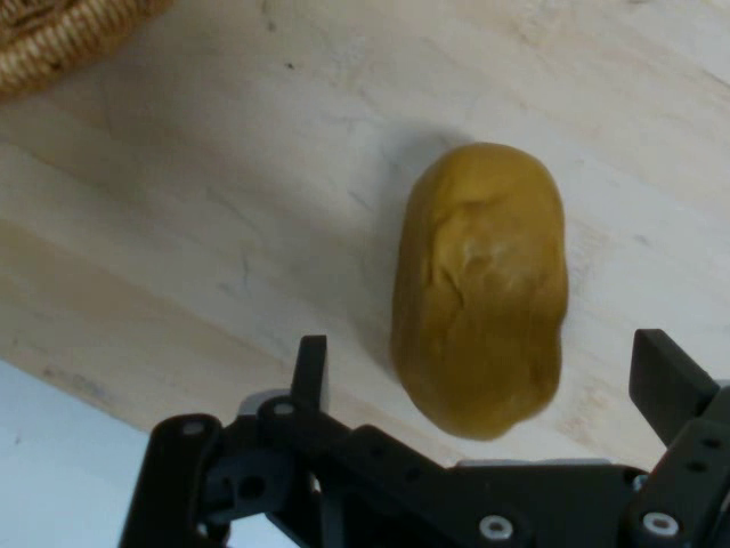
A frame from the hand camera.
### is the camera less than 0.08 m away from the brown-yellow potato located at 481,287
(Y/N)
N

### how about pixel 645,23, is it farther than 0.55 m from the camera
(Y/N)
N

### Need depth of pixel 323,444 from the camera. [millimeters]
~122 mm

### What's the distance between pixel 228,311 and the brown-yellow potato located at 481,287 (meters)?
~0.089 m

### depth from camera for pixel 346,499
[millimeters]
~115 mm

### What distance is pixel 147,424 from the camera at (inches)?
~9.2 in

